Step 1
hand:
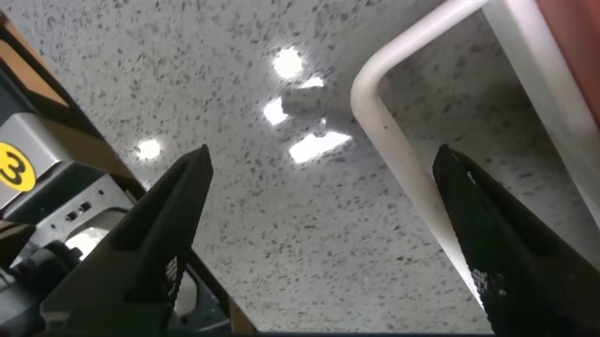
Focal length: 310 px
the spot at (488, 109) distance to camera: 5.1 inches
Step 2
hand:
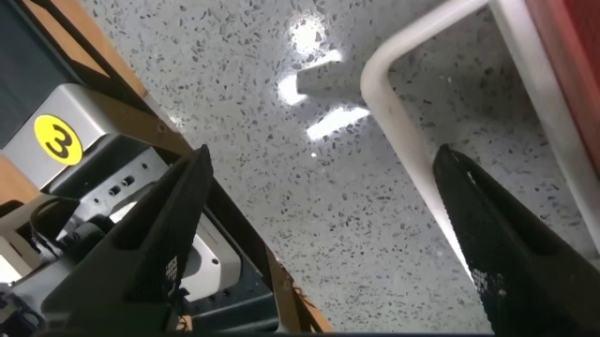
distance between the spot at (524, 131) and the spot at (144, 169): 12.2 inches
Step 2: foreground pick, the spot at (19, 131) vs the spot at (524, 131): The spot at (524, 131)
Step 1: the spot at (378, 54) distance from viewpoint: 5.0 inches
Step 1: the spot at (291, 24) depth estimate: 5.5 inches
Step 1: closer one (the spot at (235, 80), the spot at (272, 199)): The spot at (235, 80)
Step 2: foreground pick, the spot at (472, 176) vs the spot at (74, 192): The spot at (472, 176)
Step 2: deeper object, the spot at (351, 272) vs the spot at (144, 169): The spot at (144, 169)
